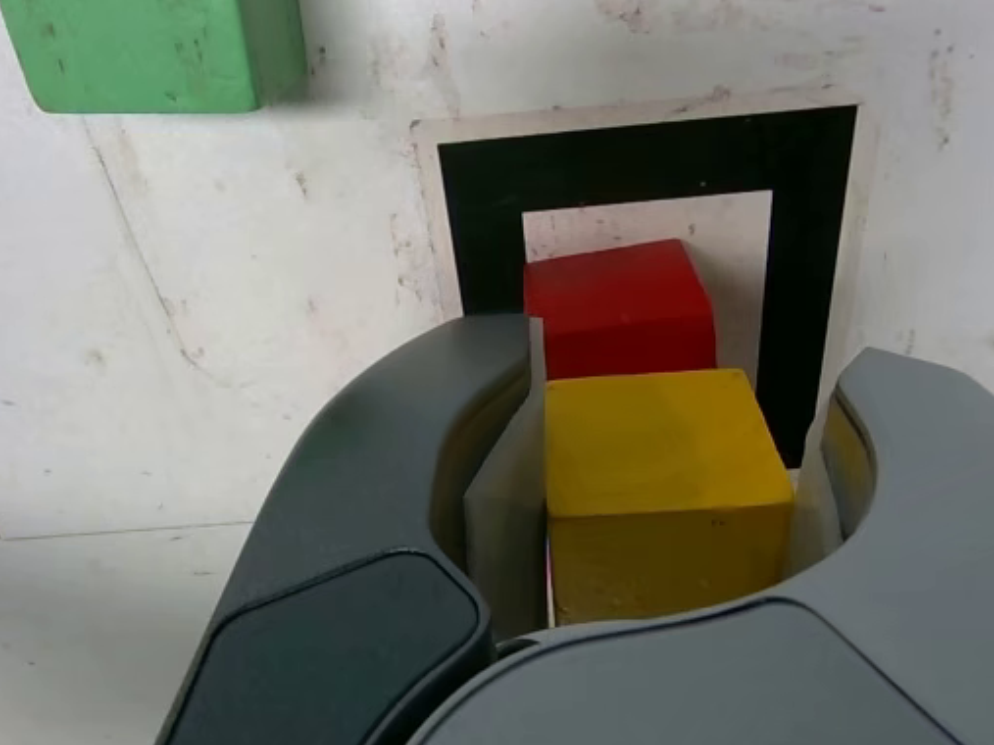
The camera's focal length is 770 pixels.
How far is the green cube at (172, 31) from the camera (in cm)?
13.9
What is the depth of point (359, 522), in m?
0.08
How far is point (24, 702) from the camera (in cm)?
29.8
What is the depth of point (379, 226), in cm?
18.9
